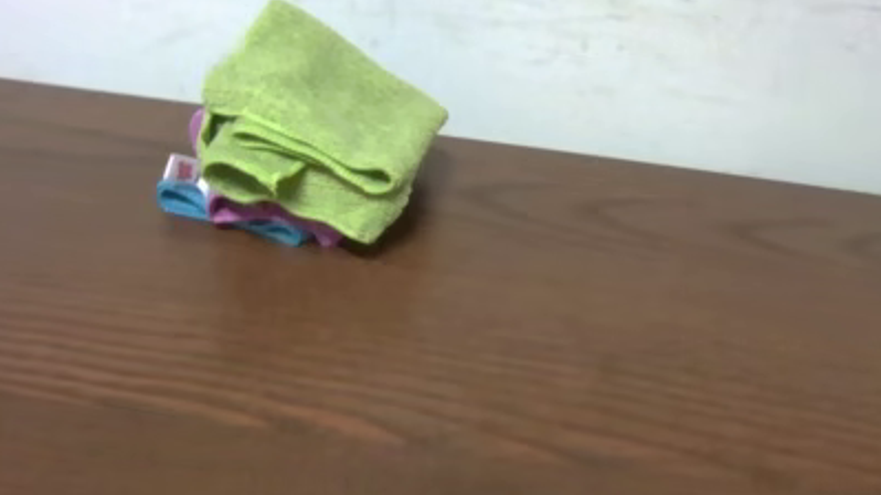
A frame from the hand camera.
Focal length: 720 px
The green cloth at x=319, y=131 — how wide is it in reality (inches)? About 5.1 in across.
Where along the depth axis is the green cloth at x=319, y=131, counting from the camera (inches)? 16.2 in.
